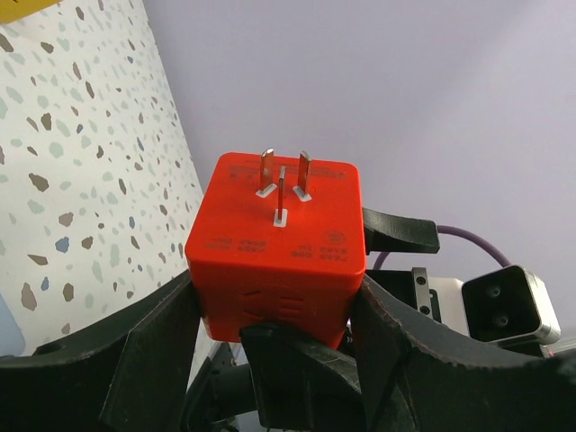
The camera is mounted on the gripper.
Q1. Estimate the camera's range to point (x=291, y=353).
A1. 0.13 m

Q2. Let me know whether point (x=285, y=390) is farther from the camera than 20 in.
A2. no

